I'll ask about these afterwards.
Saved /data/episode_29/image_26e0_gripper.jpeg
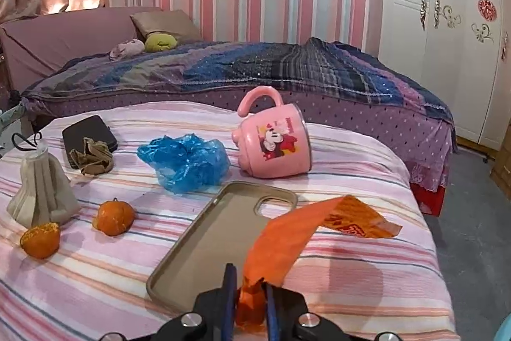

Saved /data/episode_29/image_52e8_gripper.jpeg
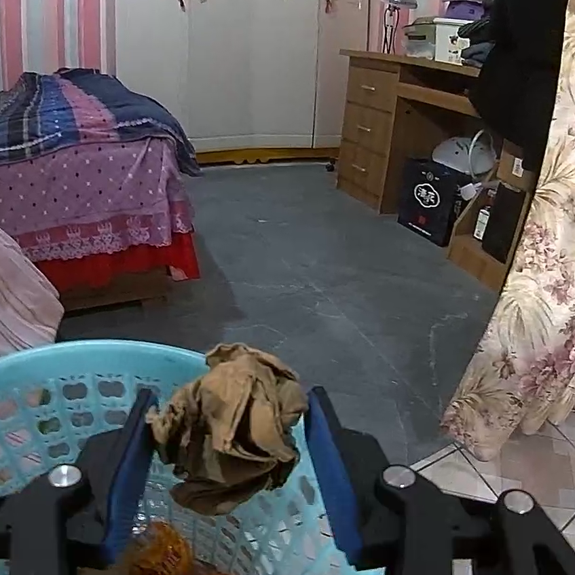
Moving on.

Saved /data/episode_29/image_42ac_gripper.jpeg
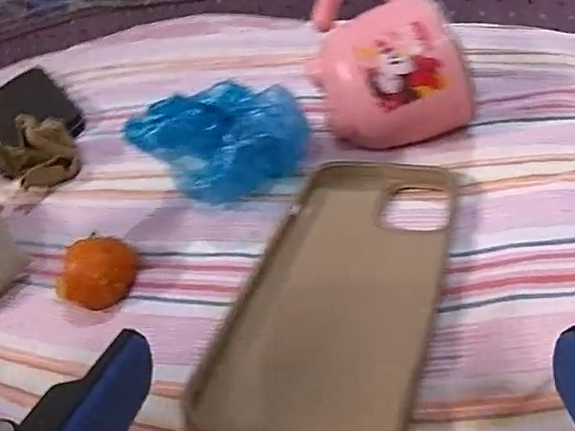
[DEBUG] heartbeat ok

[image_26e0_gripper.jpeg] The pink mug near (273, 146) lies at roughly 25 centimetres from the camera.
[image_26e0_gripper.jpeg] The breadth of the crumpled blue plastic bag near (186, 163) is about 8 centimetres.
